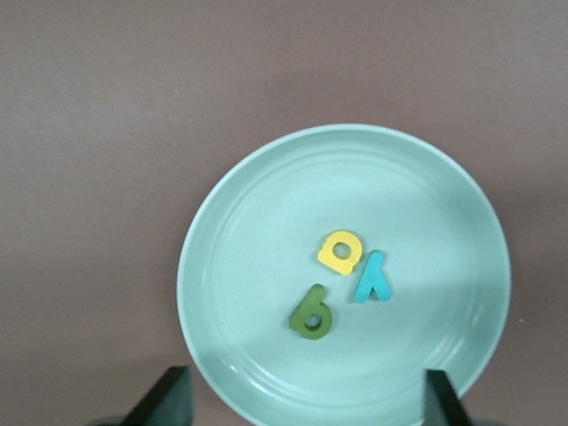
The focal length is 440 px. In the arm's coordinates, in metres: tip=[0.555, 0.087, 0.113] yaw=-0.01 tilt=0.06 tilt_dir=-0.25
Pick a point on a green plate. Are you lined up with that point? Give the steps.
Green plate: pixel (345, 388)
Spot straight below the gripper: (309, 296)
Gap right in the image ≈ 0.022 m
Gap up in the image ≈ -0.066 m
Image right, in the arm's axes = (cos(yaw), sin(yaw)) = (cos(-0.01), sin(-0.01)) = (1.000, -0.010)
Image up, in the arm's axes = (-sin(yaw), cos(yaw)) = (0.010, 1.000)
Move = gap right · image right + gap up · image up = 0.022 · (1.000, -0.010) + (-0.066) · (0.010, 1.000) = (0.021, -0.066) m
Goal = tip + move = (0.555, 0.087) + (0.021, -0.066) = (0.576, 0.021) m
Distance to move = √(0.021² + (-0.066)²) = 0.069 m
Lined up (within 0.02 m)? 0.069 ≥ 0.02, so no
